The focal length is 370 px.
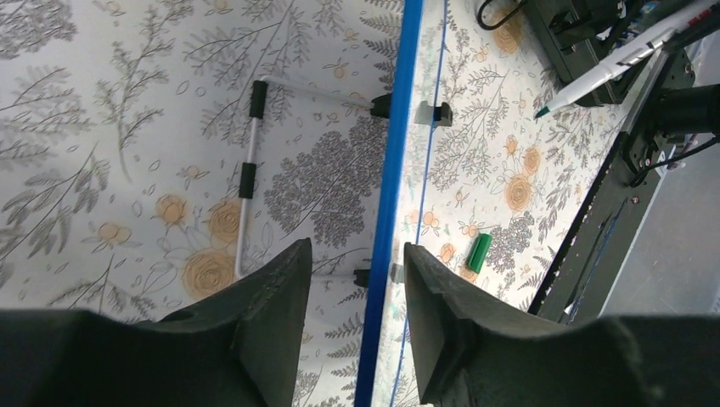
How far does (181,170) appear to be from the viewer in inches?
9.83

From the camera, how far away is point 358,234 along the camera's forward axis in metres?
0.319

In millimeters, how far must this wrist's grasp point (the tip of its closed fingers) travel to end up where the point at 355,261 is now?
174

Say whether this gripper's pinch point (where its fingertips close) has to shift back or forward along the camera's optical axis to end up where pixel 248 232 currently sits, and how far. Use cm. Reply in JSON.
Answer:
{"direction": "forward", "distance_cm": 12.6}

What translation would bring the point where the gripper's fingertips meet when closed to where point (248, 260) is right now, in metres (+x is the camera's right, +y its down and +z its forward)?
(-0.084, 0.022, 0.128)

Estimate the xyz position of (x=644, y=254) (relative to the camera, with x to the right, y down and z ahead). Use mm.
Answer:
(432, 73, 552)

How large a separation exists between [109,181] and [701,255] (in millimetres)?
882

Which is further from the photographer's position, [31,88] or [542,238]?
[542,238]

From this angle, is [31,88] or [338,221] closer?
[31,88]

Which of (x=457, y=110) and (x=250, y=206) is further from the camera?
(x=457, y=110)

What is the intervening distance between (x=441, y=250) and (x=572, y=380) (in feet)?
1.103

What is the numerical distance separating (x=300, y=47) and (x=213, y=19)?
2.50 inches

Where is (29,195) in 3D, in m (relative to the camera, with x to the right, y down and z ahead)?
(-0.197, -0.007, 0.214)

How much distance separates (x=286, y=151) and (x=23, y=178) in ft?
0.523

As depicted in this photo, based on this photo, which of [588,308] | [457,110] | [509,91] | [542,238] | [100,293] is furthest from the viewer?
[588,308]

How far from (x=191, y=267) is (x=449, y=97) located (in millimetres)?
270

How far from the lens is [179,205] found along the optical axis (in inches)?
9.90

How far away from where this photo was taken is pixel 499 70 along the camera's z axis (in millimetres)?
378

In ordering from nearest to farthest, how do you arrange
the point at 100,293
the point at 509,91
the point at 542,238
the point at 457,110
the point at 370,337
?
the point at 370,337
the point at 100,293
the point at 457,110
the point at 509,91
the point at 542,238

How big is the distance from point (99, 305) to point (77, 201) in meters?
0.069

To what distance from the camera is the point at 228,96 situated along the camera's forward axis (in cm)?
25.9

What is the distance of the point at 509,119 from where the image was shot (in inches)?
15.41

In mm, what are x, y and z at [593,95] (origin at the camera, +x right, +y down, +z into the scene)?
(256, -124, 399)

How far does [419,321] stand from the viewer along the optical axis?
10.3 cm

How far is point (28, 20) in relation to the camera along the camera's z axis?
0.676 feet

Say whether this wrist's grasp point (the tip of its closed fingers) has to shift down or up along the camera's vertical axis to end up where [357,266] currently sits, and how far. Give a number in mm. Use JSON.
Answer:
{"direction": "down", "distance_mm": 34}

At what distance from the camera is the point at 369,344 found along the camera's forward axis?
119 mm
